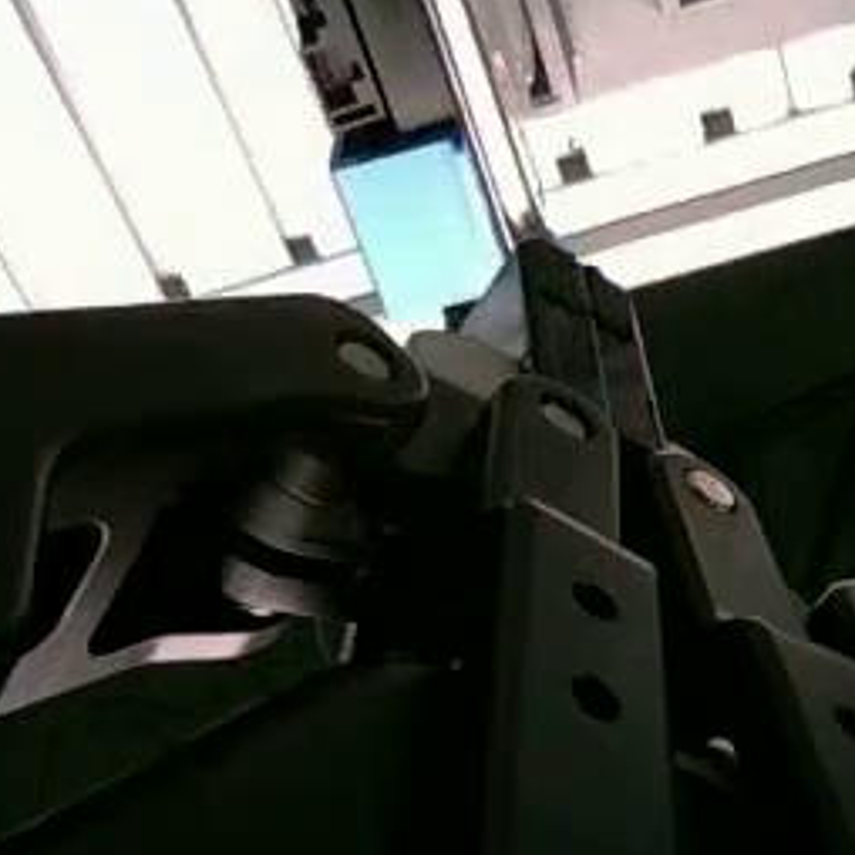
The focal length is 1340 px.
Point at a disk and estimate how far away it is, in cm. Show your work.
Position in the image: (415, 227)
Edge pixels: (359, 241), (486, 197)
Size in pixels = √((486 - 359)² + (241 - 197)²) = 134 px
Real size ≈ 2.0 cm
Depth = focal length × real size / size in pixels = 1340 × 2.0 / 134 = 20.0 cm
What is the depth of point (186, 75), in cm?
35.1
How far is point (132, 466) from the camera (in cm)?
9.6
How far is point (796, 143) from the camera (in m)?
0.36
